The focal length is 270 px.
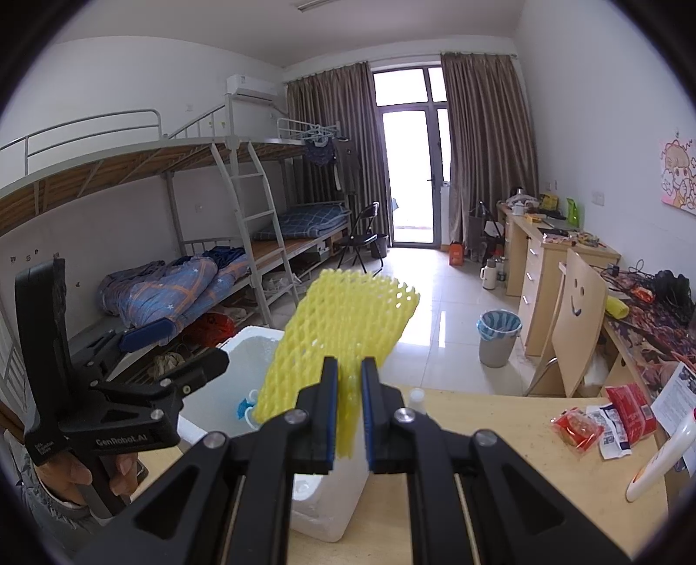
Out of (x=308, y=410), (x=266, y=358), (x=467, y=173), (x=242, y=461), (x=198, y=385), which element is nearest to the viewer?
(x=242, y=461)

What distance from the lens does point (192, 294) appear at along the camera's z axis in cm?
129.4

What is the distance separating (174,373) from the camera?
12.2cm

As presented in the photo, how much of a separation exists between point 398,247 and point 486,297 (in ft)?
5.786

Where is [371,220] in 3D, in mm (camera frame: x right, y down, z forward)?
(255, -843, 2900)

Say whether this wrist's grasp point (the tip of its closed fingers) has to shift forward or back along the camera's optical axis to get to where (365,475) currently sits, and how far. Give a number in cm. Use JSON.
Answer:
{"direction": "forward", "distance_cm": 12.0}

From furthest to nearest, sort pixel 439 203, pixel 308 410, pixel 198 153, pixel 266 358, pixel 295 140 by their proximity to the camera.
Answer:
pixel 439 203, pixel 295 140, pixel 198 153, pixel 266 358, pixel 308 410

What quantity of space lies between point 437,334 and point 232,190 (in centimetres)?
166.8

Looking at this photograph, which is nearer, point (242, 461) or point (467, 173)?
point (242, 461)

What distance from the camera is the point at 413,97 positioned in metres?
2.728

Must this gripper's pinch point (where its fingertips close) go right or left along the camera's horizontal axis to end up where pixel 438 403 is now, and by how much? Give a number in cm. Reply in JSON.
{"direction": "right", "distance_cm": 13.9}

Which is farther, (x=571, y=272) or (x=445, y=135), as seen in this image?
(x=445, y=135)

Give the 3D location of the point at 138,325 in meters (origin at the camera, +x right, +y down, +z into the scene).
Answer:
(-1.106, 0.155, 1.082)

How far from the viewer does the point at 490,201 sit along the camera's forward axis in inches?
108.43

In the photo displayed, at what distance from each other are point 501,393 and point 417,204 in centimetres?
282.8

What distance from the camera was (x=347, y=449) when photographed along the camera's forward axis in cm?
11.2

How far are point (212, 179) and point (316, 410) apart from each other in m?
3.079

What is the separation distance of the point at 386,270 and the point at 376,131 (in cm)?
187.1

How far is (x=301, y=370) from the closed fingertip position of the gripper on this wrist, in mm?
27

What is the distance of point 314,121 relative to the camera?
319.3 centimetres

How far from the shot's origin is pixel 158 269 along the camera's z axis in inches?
66.02

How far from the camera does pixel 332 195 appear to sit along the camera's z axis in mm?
3588

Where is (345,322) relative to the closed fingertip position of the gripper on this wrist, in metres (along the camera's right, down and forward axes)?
(-0.003, -0.022, 0.017)

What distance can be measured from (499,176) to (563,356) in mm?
2763

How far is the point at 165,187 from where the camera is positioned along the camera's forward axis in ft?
6.301

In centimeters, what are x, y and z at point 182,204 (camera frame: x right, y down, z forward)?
(-164.3, -90.6, 215.8)

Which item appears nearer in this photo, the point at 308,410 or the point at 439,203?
the point at 308,410
